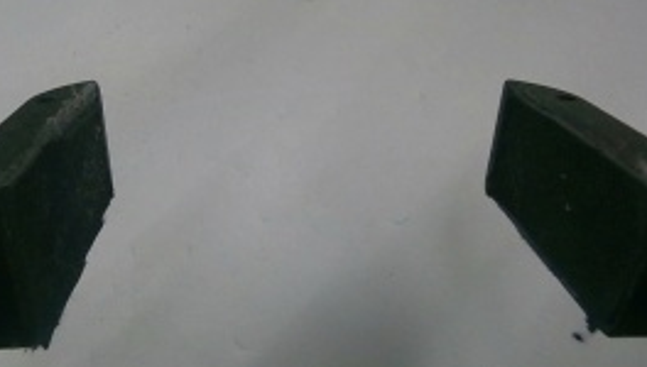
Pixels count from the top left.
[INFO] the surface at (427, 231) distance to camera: 142 millimeters
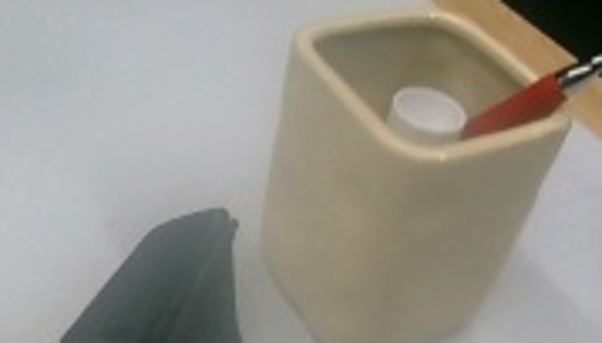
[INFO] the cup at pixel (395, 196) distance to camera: 223 millimeters
